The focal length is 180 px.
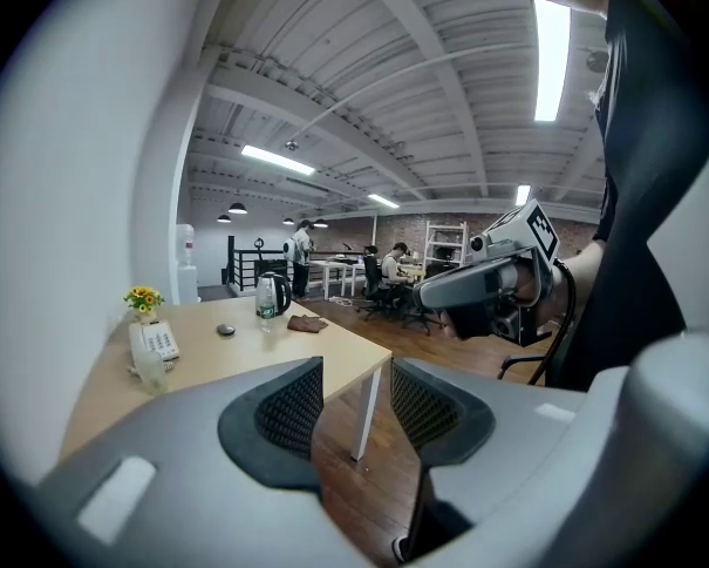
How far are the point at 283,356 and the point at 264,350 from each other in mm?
82

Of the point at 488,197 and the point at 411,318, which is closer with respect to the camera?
the point at 411,318

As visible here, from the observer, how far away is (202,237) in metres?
4.226

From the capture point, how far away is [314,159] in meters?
3.137

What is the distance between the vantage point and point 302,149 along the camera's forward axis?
275.4 centimetres

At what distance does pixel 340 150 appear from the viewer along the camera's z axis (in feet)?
9.243

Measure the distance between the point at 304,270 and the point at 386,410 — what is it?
2936 millimetres

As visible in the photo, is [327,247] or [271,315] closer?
[271,315]

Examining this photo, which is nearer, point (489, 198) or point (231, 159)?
point (231, 159)

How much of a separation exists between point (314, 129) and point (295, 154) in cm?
146.2

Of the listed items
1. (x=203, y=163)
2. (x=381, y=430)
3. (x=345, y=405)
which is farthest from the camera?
(x=203, y=163)

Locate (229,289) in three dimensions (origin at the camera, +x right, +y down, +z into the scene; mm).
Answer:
(-3135, 158, 3899)

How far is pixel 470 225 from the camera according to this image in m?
3.905

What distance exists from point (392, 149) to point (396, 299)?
8.826 ft

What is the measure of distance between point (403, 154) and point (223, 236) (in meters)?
5.442

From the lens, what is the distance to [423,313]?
2660 millimetres

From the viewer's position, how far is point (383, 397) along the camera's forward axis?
1349 mm

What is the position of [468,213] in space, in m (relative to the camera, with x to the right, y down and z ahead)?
(2.934, -1.804, 3.907)

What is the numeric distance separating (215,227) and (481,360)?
6.882 m

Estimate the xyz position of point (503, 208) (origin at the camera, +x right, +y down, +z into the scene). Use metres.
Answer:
(3.584, -1.780, 3.302)

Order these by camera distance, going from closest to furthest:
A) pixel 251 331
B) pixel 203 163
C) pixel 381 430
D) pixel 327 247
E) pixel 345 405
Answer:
pixel 251 331, pixel 381 430, pixel 345 405, pixel 203 163, pixel 327 247

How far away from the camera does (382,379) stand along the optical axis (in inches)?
61.22

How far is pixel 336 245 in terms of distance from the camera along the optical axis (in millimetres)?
5544
